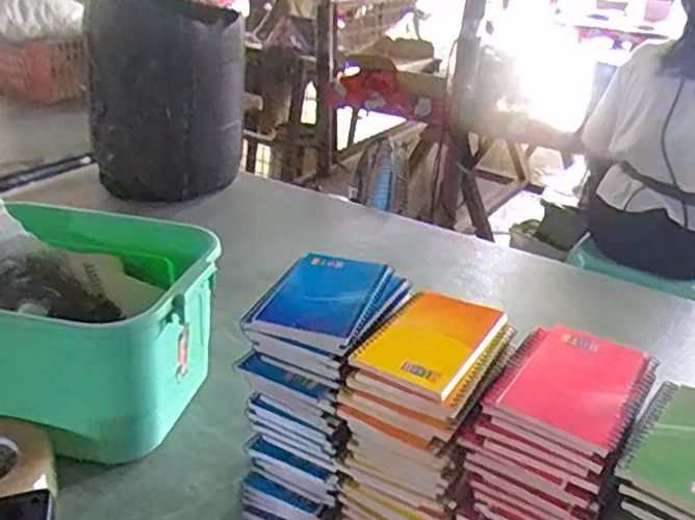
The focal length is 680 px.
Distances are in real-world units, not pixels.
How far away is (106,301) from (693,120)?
1.434 m

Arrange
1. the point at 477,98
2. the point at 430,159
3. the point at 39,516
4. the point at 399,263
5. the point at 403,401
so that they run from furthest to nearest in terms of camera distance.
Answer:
1. the point at 430,159
2. the point at 477,98
3. the point at 399,263
4. the point at 39,516
5. the point at 403,401

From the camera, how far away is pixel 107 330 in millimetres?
667

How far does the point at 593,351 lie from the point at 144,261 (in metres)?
0.567

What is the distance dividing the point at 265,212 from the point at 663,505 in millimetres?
1112

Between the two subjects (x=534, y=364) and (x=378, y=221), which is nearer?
(x=534, y=364)

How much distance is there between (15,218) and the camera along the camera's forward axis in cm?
87.2

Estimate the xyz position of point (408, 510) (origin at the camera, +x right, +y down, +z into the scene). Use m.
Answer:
(0.051, 0.210, 0.572)

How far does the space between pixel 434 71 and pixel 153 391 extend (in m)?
2.285

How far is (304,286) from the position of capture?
614 millimetres

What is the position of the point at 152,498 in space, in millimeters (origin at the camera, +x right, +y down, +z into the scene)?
(-198, 243, 692)

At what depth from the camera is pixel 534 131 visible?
2.348m

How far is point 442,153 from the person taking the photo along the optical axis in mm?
2401

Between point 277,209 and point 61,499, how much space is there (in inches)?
33.51

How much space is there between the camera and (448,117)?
2297 millimetres

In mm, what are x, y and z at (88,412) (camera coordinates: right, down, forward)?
(-277, 163, 730)

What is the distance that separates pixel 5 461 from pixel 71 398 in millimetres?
90

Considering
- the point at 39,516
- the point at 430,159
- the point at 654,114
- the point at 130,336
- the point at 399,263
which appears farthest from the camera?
the point at 430,159

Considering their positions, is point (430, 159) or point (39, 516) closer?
point (39, 516)

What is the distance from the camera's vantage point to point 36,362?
704 millimetres

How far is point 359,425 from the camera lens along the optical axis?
1.778ft

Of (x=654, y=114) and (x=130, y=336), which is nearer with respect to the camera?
(x=130, y=336)

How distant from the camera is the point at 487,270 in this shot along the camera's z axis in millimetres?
1224
